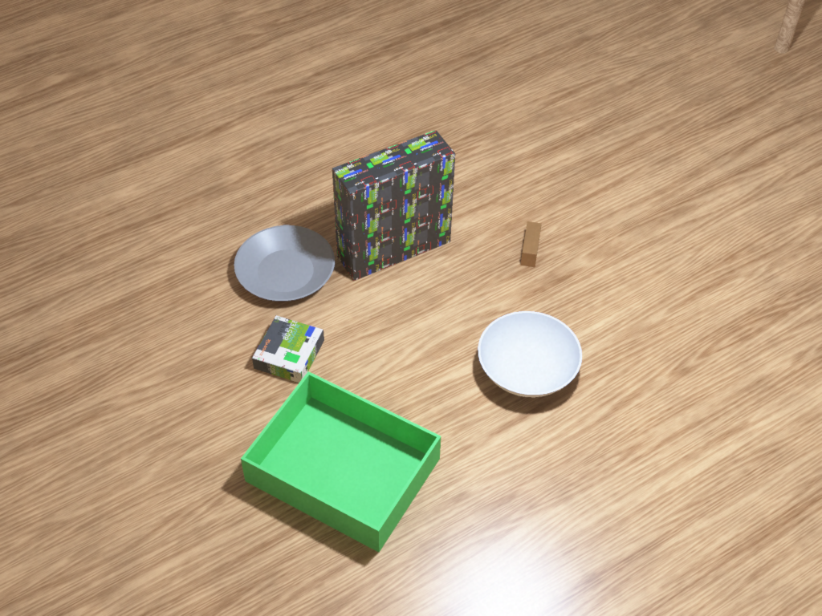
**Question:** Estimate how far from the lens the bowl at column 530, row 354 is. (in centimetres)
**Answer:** 173

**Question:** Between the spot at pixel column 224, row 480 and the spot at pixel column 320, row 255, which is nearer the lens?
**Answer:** spot at pixel column 224, row 480

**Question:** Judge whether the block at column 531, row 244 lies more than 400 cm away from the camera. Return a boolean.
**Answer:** false

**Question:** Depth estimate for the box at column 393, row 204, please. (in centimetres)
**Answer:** 173

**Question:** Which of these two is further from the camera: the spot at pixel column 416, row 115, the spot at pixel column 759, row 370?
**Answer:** spot at pixel column 416, row 115

